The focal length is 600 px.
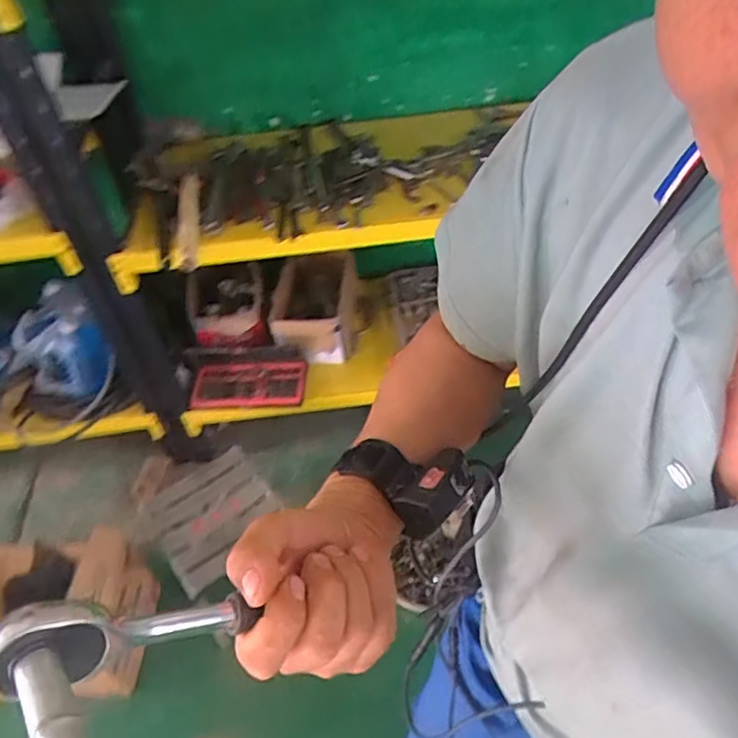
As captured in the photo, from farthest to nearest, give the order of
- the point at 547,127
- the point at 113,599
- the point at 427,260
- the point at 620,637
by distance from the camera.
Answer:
the point at 427,260
the point at 113,599
the point at 620,637
the point at 547,127

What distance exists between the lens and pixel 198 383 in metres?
1.722

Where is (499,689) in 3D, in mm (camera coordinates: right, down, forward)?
(137, 336, 625)

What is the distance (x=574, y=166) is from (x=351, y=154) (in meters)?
1.184

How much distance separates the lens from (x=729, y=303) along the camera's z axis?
217mm

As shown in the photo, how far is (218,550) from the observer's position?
51.21 inches

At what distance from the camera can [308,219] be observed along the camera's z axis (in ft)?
4.177

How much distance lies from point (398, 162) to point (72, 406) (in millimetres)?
1071

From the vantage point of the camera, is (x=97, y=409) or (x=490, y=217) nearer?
(x=490, y=217)

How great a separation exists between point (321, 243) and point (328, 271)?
0.545 metres

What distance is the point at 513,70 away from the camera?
59.83 inches

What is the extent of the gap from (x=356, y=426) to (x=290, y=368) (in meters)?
0.331

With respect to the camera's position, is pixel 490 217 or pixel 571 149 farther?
pixel 490 217

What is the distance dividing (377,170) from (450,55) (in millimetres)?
408

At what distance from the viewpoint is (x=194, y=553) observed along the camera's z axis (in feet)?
4.209

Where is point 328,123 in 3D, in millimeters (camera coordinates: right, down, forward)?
(-107, -653, 1584)

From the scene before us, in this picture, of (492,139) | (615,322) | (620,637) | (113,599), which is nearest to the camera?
(615,322)

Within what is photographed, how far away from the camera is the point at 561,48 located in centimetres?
151.2

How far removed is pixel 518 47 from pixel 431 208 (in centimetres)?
56.3

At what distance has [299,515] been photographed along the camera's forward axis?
14.31 inches

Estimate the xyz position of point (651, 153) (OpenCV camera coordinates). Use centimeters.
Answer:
(12.3, -9.4, 26.0)

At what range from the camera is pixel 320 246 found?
1.269 meters
